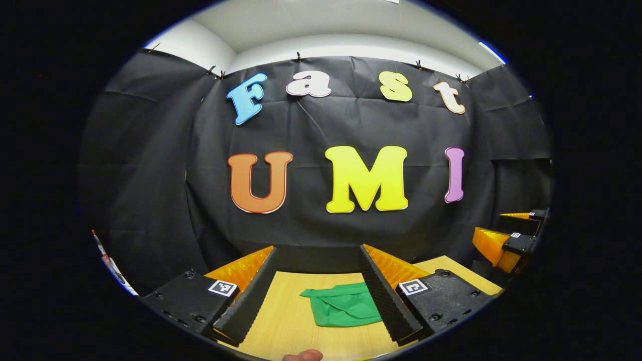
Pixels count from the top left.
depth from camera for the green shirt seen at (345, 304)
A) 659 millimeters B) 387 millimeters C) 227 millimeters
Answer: B)
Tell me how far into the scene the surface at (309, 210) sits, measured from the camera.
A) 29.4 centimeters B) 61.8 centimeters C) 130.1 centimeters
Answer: B)
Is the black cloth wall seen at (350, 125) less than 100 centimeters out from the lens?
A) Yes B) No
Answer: A)
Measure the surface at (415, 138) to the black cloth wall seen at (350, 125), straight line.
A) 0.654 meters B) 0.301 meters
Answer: B)
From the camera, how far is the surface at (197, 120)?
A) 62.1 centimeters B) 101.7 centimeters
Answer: A)
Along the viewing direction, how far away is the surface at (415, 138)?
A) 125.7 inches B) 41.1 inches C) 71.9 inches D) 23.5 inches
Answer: D)
